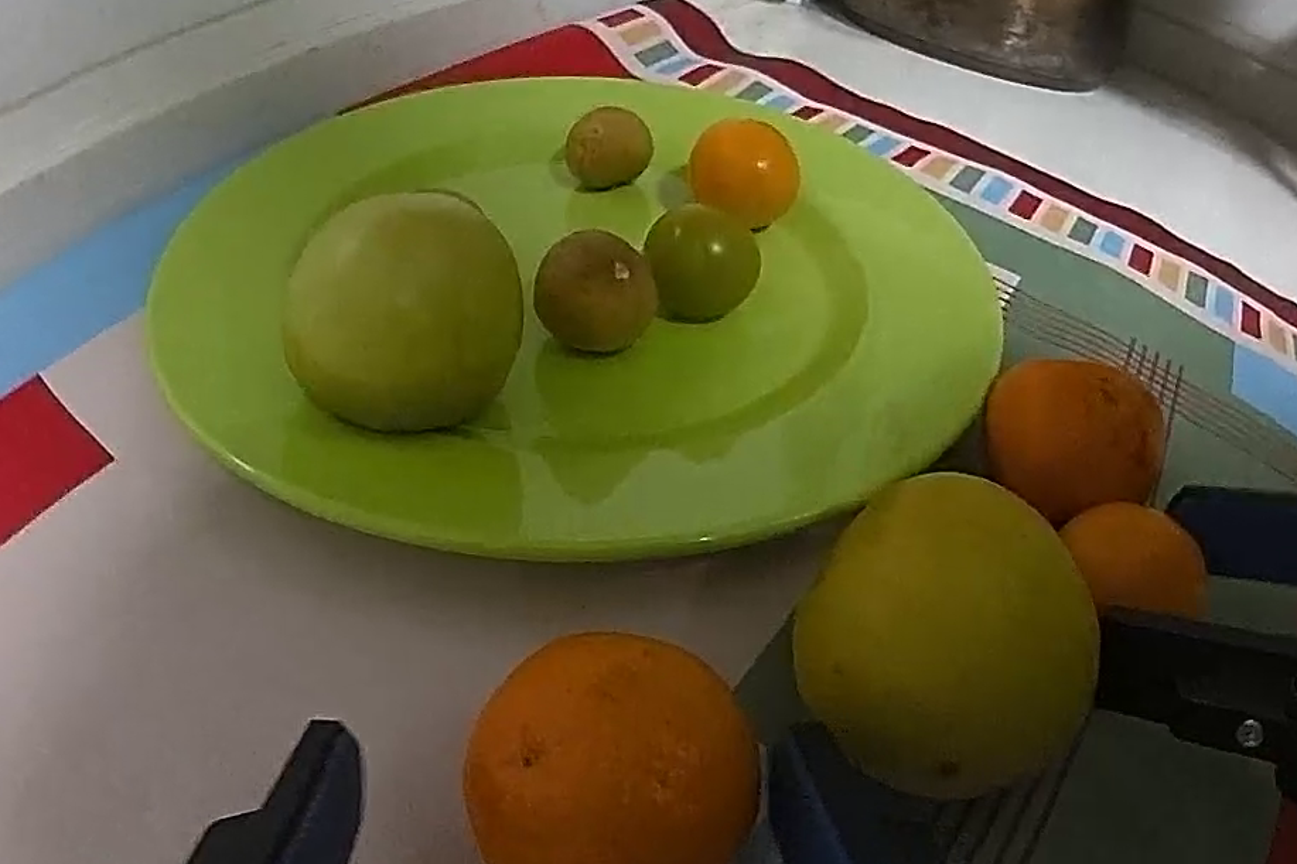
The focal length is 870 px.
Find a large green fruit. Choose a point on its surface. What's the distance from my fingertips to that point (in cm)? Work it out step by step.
Where the fingertips would meet: pixel (563, 741), depth ~ 13.1 cm
Large green fruit: pixel (406, 328), depth ~ 15.5 cm
Ahead = object depth - fingertip depth = 15.5 - 13.1 = 2.4 cm
Right of the fingertips ~ -2.9 cm
Down from the fingertips ~ -6.9 cm
Straight-line distance = sqrt(ahead**2 + right**2 + down**2) = sqrt(2.4**2 + (-2.9)**2 + (-6.9)**2) = 7.9 cm
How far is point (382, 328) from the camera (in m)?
0.154
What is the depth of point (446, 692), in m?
0.147
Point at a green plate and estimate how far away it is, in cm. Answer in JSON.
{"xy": [236, 434], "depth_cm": 16.2}
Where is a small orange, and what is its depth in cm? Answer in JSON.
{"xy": [1135, 555], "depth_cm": 13.3}
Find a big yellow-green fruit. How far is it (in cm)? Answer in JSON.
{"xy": [944, 632], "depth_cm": 10.6}
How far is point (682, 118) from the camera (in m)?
0.274
